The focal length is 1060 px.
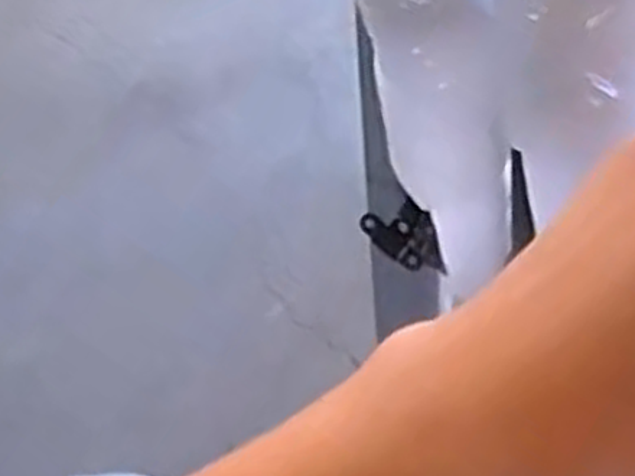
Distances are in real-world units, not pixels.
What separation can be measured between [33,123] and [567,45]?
3.441ft

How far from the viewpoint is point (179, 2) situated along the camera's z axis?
4.464 ft

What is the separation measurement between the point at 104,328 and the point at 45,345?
64 millimetres

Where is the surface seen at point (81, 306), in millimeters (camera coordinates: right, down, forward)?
(-253, 73, 1151)

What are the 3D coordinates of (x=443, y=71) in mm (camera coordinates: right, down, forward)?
(44, -58, 367)

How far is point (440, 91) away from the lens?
37.6cm

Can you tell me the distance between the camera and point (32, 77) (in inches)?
51.64

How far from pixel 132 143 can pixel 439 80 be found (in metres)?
0.913

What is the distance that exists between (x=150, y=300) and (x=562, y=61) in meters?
0.908

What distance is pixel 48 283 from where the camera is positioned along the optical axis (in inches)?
45.01

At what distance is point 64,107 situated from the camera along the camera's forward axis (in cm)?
128.2

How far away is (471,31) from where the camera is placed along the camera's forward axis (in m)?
0.341

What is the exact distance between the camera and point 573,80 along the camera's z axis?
12.13 inches

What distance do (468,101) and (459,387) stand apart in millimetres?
165

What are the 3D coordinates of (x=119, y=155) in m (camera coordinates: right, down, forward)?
(-0.231, -0.097, 1.232)

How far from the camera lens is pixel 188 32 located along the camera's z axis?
133.4 cm

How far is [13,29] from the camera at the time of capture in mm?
1356
